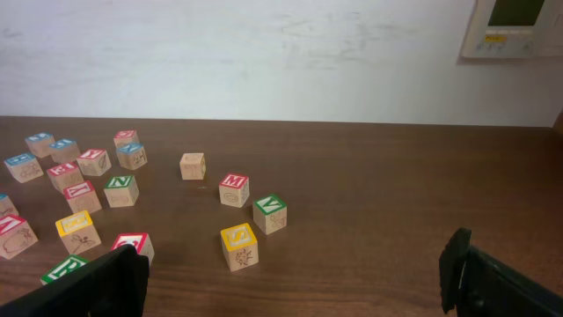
farther from lens, pixel (409, 122) or pixel (490, 197) = pixel (409, 122)
d(pixel (409, 122), pixel (382, 243)) (metres) = 0.384
depth reading for pixel (99, 180) (metres) = 0.427
pixel (332, 102) distance from viewpoint (metres) = 0.603
pixel (231, 114) camera range (metres) = 0.622
closer: pixel (171, 297) or pixel (382, 243) = pixel (171, 297)
pixel (490, 197) → pixel (231, 114) length (metres) = 0.483
direct distance pixel (332, 102)–pixel (171, 297) (metres) = 0.470
